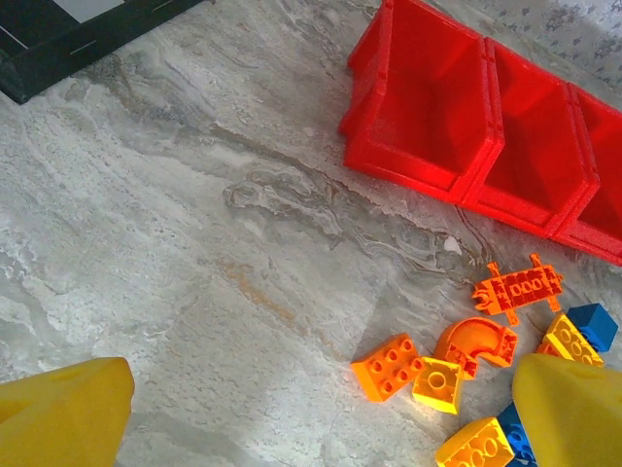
(1) How far does the orange brick at pixel (387, 367) lie from the point of view of this shot? [centimeters]
Solution: 28.3 centimeters
(2) How far does point (38, 197) lie from the point of view of this shot? [centimeters]
Solution: 24.9 centimeters
(3) How far does the yellow brick at pixel (437, 383) lie from the point of view of this shot? [centimeters]
Solution: 29.7 centimeters
(4) How far does point (306, 333) lie from the point of view of this shot? [centimeters]
Solution: 28.8 centimeters
(5) How far does point (335, 346) lie from the point of view of this shot? [centimeters]
Solution: 29.3 centimeters
